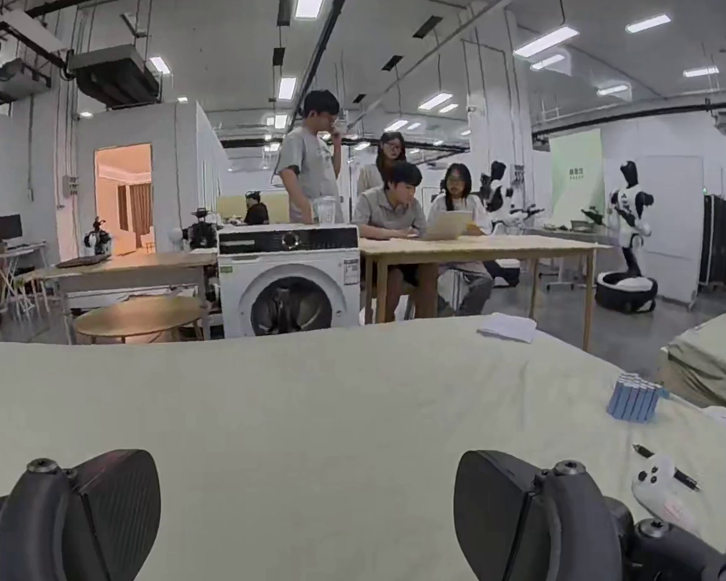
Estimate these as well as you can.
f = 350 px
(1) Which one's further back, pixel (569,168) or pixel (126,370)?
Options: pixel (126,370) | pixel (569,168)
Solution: pixel (569,168)
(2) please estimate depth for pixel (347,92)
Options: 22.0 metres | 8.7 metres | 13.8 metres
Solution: 8.7 metres
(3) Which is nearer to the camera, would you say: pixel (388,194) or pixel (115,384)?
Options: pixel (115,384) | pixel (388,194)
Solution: pixel (115,384)
